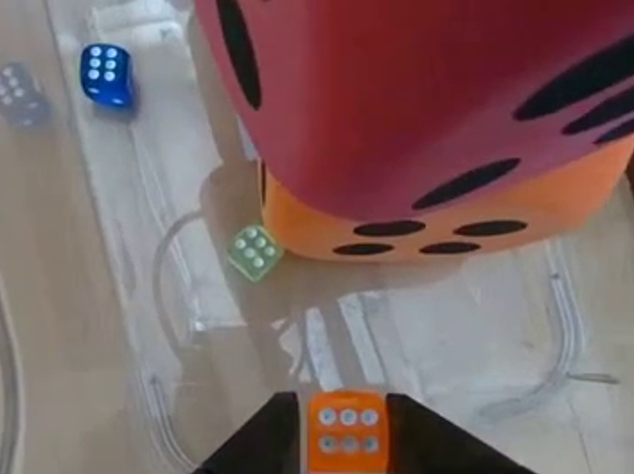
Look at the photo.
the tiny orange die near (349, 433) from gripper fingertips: 1.1 centimetres
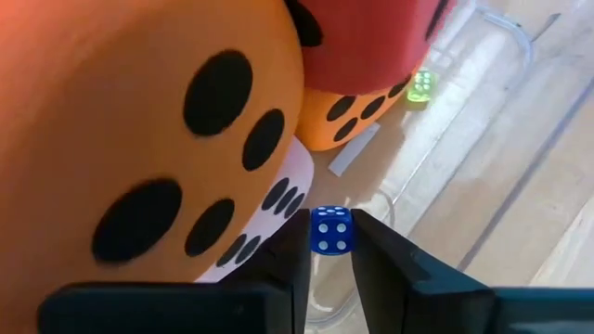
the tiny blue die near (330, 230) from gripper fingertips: 1.1 centimetres
